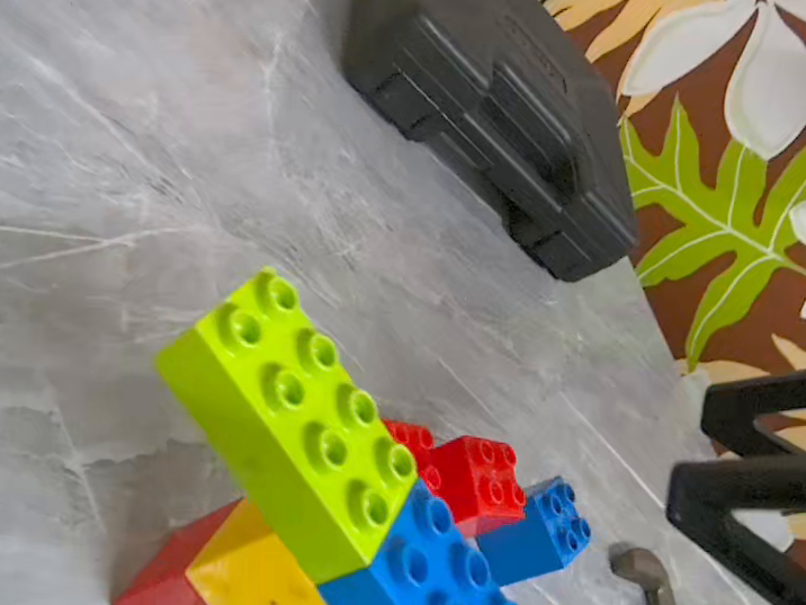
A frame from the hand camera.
Q1. width of the green square brick at (257,376) less than 3.3 inches? Yes or no?
A1. yes

Q2. To head to the green square brick at (257,376), should the yellow brick at (265,602) move down or up in the image?
A2. up

Q3. State which way the yellow brick at (265,602) must move sideways for it to be horizontally centred in the photo.
A3. right

